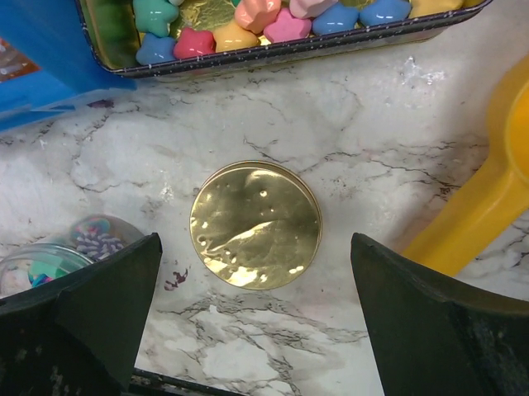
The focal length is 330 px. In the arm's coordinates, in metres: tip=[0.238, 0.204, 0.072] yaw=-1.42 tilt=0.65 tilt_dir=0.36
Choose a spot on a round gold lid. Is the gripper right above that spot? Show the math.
Round gold lid: pixel (256, 227)
Going straight down, the gripper lands at: (270, 213)
Offset right in the picture ≈ -0.008 m
Offset up in the picture ≈ -0.009 m
Picture right, in the arm's axes = (cos(yaw), sin(yaw)) = (cos(-1.42), sin(-1.42)) = (0.150, -0.989)
Picture up, in the arm's axes = (-sin(yaw), cos(yaw)) = (0.989, 0.150)
Move = offset right × picture right + offset up × picture up = -0.008 × (0.150, -0.989) + (-0.009) × (0.989, 0.150) = (-0.010, 0.007) m
New position = tip + move = (0.238, 0.204) + (-0.010, 0.007) = (0.228, 0.211) m
Length of the move = √((-0.010)² + 0.007²) = 0.012 m
Lined up (within 0.02 m)? 0.012 < 0.02, so yes
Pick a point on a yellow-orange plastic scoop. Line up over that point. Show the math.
Yellow-orange plastic scoop: pixel (493, 198)
Going straight down, the gripper lands at: (270, 213)
Offset right in the picture ≈ 0.109 m
Offset up in the picture ≈ 0.018 m
Picture right, in the arm's axes = (cos(yaw), sin(yaw)) = (cos(-1.42), sin(-1.42)) = (0.150, -0.989)
Picture up, in the arm's axes = (-sin(yaw), cos(yaw)) = (0.989, 0.150)
Move = offset right × picture right + offset up × picture up = 0.109 × (0.150, -0.989) + 0.018 × (0.989, 0.150) = (0.034, -0.105) m
New position = tip + move = (0.238, 0.204) + (0.034, -0.105) = (0.272, 0.099) m
Length of the move = √(0.034² + (-0.105)²) = 0.110 m
Lined up before moving (within 0.02 m)? 0.110 ≥ 0.02, so no
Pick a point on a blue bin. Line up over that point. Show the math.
Blue bin: pixel (43, 29)
Going straight down, the gripper lands at: (270, 213)
Offset right in the picture ≈ -0.071 m
Offset up in the picture ≈ 0.089 m
Picture right, in the arm's axes = (cos(yaw), sin(yaw)) = (cos(-1.42), sin(-1.42)) = (0.150, -0.989)
Picture up, in the arm's axes = (-sin(yaw), cos(yaw)) = (0.989, 0.150)
Move = offset right × picture right + offset up × picture up = -0.071 × (0.150, -0.989) + 0.089 × (0.989, 0.150) = (0.077, 0.084) m
New position = tip + move = (0.238, 0.204) + (0.077, 0.084) = (0.315, 0.288) m
Length of the move = √(0.077² + 0.084²) = 0.114 m
Lined up before moving (within 0.02 m)? 0.114 ≥ 0.02, so no
